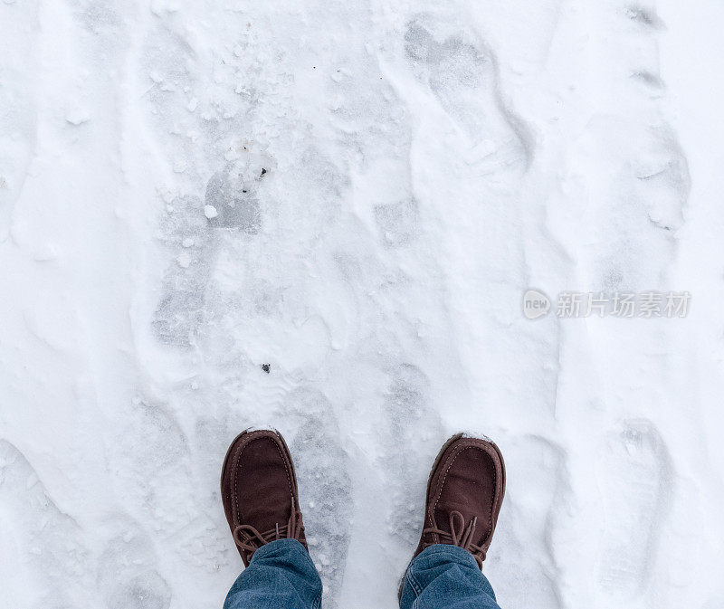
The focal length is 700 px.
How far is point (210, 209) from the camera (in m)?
0.97
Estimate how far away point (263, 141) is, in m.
0.98
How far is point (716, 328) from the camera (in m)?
0.97
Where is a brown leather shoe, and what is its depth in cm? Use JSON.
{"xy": [261, 491], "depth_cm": 97.7}
